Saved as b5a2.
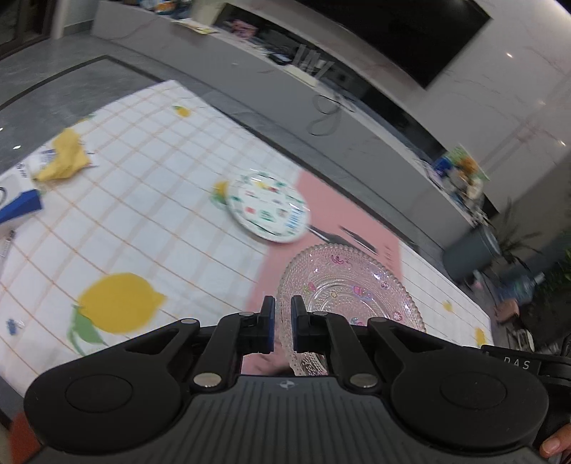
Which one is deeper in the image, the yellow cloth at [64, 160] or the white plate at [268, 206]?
white plate
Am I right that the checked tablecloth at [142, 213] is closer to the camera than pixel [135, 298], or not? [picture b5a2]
No.
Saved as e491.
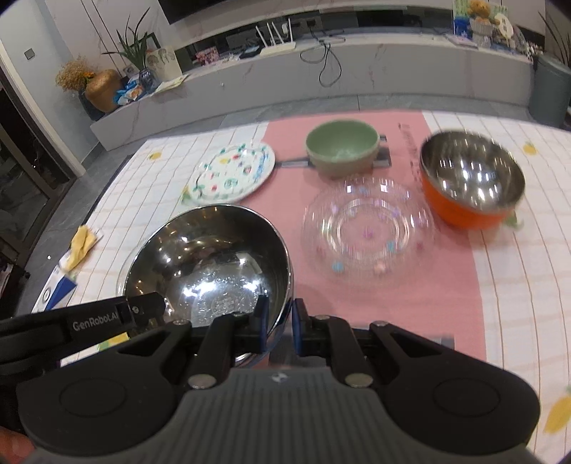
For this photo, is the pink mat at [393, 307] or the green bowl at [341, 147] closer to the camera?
pink mat
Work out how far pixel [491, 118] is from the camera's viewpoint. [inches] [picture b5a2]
46.0
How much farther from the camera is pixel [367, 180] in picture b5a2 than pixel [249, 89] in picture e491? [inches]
8.0
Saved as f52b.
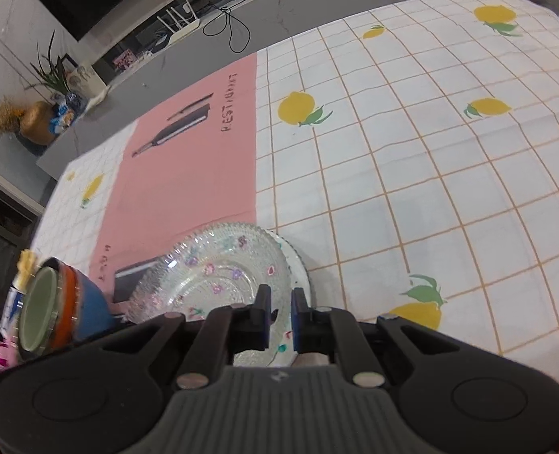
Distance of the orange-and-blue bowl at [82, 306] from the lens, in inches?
9.5
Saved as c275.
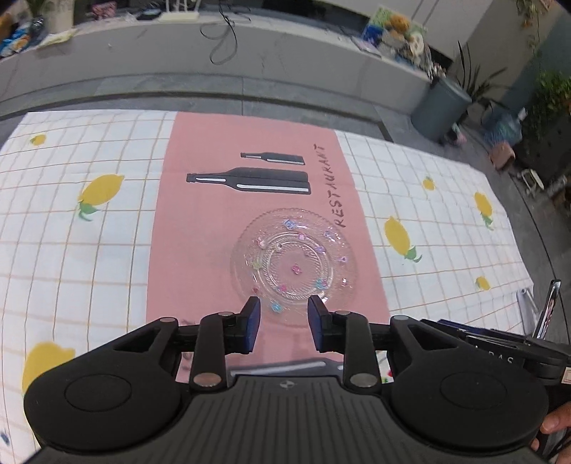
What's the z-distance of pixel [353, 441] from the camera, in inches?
1.6
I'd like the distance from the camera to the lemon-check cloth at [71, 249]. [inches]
9.3
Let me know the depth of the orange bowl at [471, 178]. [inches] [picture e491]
9.4
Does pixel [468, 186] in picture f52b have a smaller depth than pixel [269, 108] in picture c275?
Yes.
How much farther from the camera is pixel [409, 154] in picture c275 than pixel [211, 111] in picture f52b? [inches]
3.2
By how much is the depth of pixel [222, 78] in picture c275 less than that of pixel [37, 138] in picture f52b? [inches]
17.8
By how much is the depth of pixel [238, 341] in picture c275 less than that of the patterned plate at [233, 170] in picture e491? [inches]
12.1
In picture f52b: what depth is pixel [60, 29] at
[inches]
45.3
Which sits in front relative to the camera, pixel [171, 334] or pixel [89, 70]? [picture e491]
pixel [171, 334]
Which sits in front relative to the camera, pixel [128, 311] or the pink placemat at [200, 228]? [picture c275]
pixel [128, 311]
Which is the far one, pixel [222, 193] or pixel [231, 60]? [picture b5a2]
pixel [231, 60]
